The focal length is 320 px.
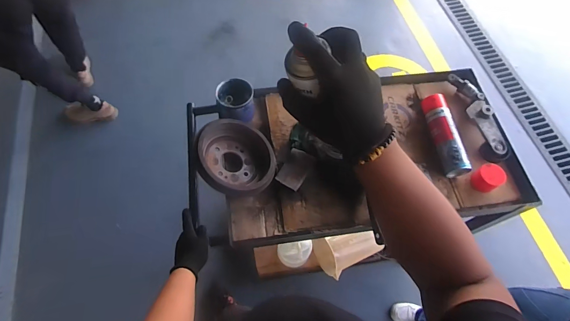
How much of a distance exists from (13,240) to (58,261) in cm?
23.2

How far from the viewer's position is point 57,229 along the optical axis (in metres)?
1.661

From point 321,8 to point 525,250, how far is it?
215.9 cm

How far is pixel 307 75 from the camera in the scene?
346 millimetres

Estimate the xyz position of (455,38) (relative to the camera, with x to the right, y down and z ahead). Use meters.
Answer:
(1.182, -0.841, 2.212)

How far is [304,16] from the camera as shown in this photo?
2.600 metres

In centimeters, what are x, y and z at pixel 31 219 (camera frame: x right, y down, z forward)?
(-130.0, 30.2, 164.3)

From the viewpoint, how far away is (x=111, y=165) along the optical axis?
187.3 centimetres

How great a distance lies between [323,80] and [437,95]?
0.716 meters

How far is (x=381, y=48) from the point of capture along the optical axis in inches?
93.21

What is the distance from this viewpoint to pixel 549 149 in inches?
71.12

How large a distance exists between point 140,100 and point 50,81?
0.502 meters

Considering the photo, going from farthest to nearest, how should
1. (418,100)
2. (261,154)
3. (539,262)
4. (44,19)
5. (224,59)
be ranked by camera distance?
(224,59) > (539,262) > (44,19) > (418,100) > (261,154)

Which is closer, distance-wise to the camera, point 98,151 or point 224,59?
point 98,151

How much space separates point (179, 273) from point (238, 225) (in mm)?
198

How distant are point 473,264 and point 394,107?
2.117ft

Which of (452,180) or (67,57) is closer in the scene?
(452,180)

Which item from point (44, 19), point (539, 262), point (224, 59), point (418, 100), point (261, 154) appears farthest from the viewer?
point (224, 59)

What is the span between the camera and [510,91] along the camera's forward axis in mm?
2005

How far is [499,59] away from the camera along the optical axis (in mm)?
2086

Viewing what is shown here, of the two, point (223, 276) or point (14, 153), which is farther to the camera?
point (14, 153)

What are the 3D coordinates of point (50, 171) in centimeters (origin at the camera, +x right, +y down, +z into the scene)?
(-128.7, 6.0, 175.7)

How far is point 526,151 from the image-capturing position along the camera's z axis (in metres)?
1.880
